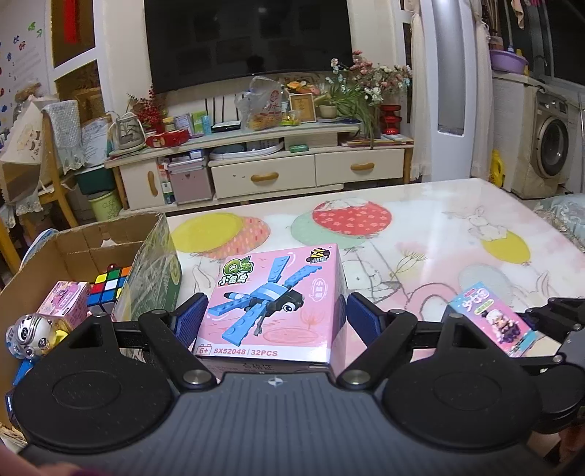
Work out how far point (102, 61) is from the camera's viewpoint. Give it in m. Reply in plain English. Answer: The camera is 1.13 m from point (102, 61).
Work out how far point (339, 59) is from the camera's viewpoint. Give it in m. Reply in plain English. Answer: The camera is 1.32 m from point (339, 59).
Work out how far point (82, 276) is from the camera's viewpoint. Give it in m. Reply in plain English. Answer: The camera is 0.34 m from point (82, 276).
